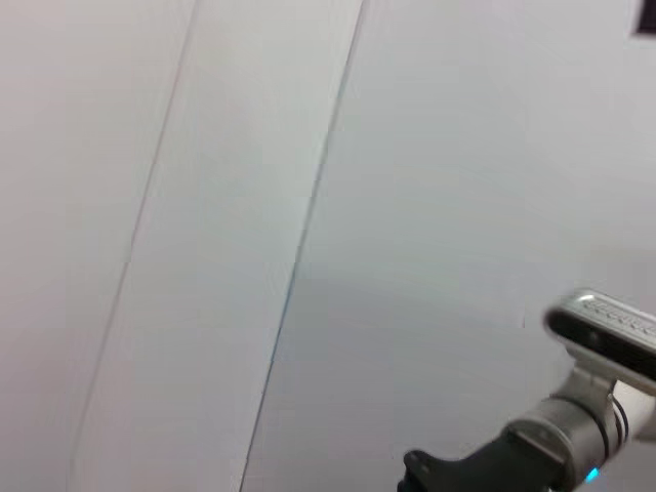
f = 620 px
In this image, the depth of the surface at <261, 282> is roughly 81.9 centimeters.
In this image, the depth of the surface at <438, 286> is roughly 86.5 centimeters.
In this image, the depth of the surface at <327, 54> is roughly 87.8 centimeters.
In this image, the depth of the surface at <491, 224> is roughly 86.9 centimeters.
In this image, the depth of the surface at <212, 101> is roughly 63.8 centimeters.
